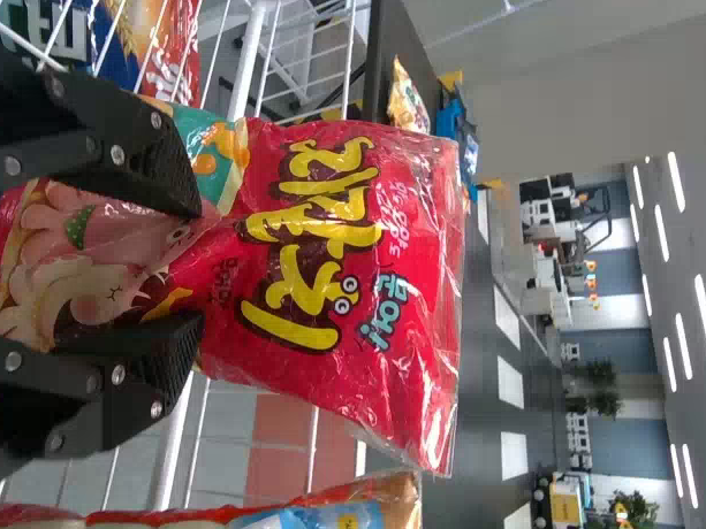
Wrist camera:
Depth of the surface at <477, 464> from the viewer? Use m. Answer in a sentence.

Looking through the camera, the surface at <477, 464> is about 4.43 m away.

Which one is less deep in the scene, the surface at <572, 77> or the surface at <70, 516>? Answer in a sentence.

In this photo, of the surface at <572, 77> and the surface at <70, 516>, the one closer to the camera is the surface at <70, 516>.

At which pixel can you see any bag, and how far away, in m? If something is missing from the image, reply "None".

<332, 276>, 0.15 m

